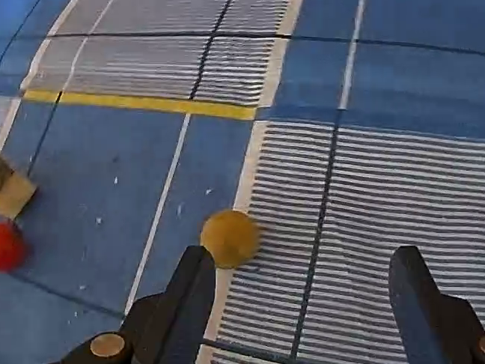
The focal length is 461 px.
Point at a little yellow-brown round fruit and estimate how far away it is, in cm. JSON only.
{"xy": [230, 238], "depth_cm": 17.5}
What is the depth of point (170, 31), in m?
0.26
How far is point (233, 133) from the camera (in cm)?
21.8
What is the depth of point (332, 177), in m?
0.20
